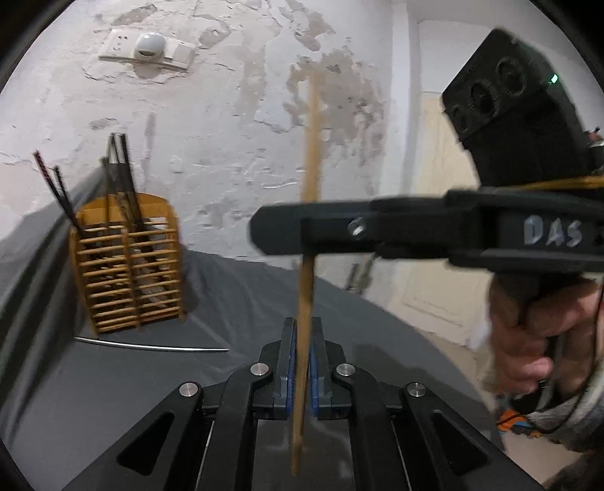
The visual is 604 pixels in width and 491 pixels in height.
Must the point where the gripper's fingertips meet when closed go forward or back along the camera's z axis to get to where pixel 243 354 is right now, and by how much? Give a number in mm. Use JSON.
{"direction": "forward", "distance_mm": 120}

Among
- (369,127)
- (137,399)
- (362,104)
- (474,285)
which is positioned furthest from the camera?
(474,285)

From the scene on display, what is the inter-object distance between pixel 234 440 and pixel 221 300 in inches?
12.74

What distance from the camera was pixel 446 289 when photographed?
1.539 m

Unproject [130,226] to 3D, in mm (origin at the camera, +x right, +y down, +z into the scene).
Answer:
(-195, -40, 209)

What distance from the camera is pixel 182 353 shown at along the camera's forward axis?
230 mm

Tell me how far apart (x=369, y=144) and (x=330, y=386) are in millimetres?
1342

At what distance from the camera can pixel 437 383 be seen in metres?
0.228

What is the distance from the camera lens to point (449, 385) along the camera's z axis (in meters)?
0.223

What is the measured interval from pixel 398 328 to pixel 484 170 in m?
0.311

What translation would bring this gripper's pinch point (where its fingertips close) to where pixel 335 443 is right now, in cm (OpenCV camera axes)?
(2.8, 12.0, 2.3)

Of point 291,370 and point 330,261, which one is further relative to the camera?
point 330,261

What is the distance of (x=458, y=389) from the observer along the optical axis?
0.214 metres

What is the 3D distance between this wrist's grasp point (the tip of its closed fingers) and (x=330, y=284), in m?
0.344

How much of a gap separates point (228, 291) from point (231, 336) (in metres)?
0.112

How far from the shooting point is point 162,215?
274 mm

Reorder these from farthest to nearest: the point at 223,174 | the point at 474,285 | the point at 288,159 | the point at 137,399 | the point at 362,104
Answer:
the point at 474,285
the point at 362,104
the point at 288,159
the point at 223,174
the point at 137,399

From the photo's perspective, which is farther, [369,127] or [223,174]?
[369,127]

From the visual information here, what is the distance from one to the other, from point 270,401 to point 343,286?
1.388 m

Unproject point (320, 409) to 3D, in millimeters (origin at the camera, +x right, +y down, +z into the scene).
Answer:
(6, 49, 66)

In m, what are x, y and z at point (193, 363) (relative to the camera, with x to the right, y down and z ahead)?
(-0.121, 0.112, 0.221)

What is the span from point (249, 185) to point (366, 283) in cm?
112.7

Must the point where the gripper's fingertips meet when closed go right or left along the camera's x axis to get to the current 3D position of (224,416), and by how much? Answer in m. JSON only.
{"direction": "left", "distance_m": 0.023}

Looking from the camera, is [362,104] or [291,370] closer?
[291,370]

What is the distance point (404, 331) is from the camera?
344mm

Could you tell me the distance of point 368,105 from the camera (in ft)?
3.409

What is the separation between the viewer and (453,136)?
1.242 metres
